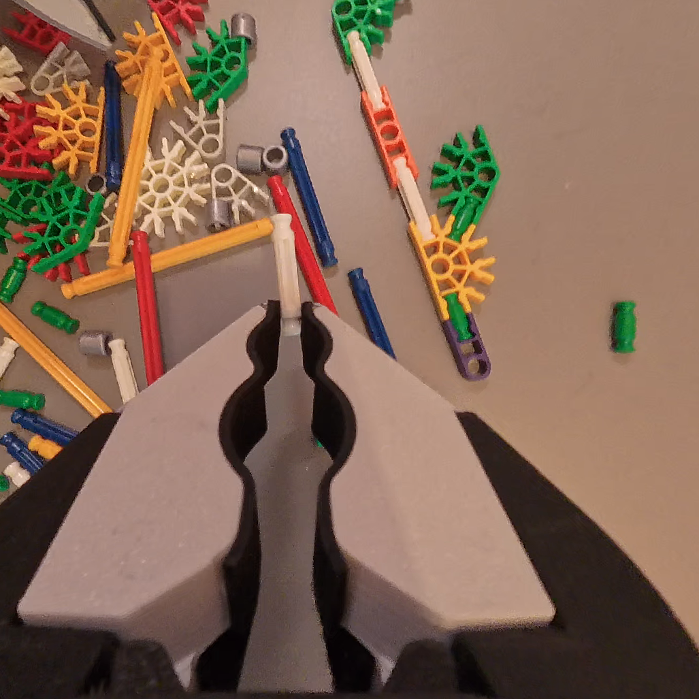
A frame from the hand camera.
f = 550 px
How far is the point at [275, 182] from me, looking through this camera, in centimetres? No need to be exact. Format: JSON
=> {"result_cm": 20}
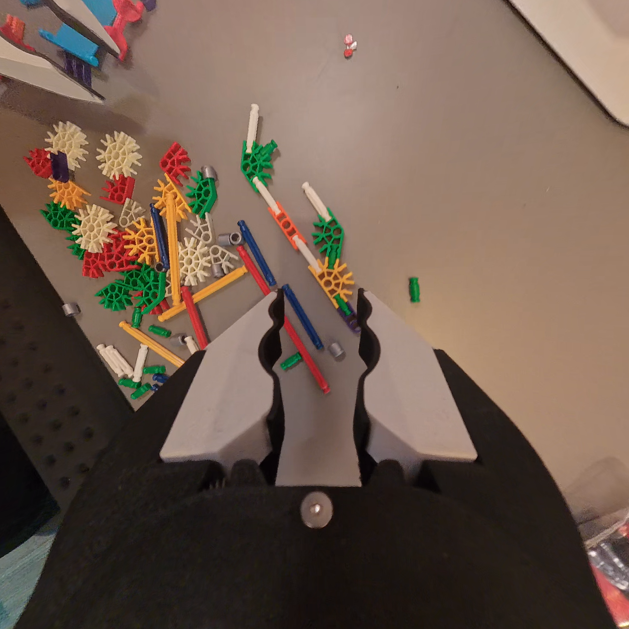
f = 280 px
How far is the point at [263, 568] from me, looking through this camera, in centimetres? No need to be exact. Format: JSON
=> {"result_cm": 4}
